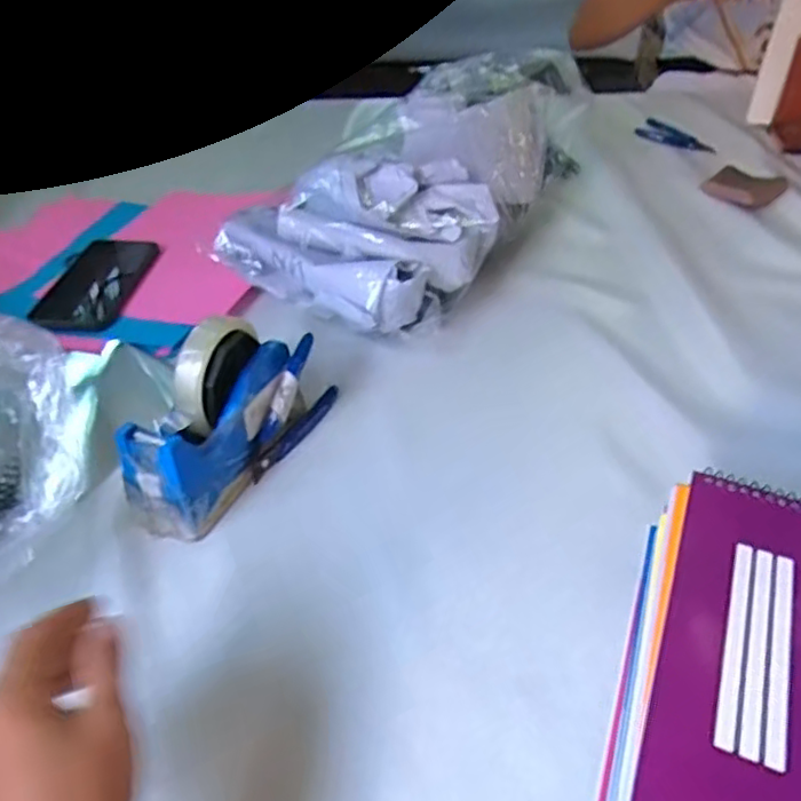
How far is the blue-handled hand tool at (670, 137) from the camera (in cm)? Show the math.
Edge pixels: (641, 125), (714, 153)
Real span across the line of sight ~ 11.7 cm
Span in the image = sqrt((714 - 641)**2 + (153 - 125)**2) = 78 px
Focal length ~ 710 px
Distance from the camera = focal length * real span / span in the image = 710 * 11.7 / 78 = 106.5 cm
